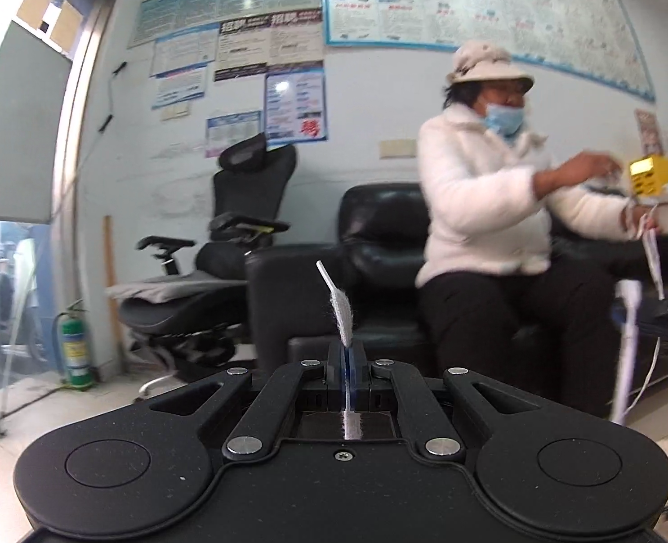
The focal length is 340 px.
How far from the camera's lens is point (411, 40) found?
56.70 inches

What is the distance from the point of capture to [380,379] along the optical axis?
10.7cm

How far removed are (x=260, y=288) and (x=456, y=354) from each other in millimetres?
386

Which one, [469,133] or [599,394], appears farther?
[469,133]

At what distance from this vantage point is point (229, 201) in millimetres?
1383

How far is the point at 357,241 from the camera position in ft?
3.982

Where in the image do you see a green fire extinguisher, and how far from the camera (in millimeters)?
(73, 341), 1255 millimeters

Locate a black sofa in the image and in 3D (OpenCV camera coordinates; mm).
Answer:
[383, 262], at (166, -32, 1138)

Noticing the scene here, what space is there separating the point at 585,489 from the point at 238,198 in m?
1.424

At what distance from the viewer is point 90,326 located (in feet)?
4.577

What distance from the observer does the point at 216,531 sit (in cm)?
4.0

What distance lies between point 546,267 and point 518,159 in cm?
27.3

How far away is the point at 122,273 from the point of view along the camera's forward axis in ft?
5.222

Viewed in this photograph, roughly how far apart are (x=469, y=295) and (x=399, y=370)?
19.56 inches

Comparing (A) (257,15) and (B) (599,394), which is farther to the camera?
(A) (257,15)

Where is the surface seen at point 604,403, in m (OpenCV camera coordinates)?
(0.622, 0.306, 0.551)

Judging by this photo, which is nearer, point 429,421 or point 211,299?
point 429,421

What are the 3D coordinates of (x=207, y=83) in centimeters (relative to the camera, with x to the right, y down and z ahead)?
(-68.0, -99.0, 150.0)

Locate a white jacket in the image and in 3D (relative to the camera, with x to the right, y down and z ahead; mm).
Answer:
(482, 207), at (285, -124, 601)

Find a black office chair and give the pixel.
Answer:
[229, 252]

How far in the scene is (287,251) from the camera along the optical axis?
25.41 inches
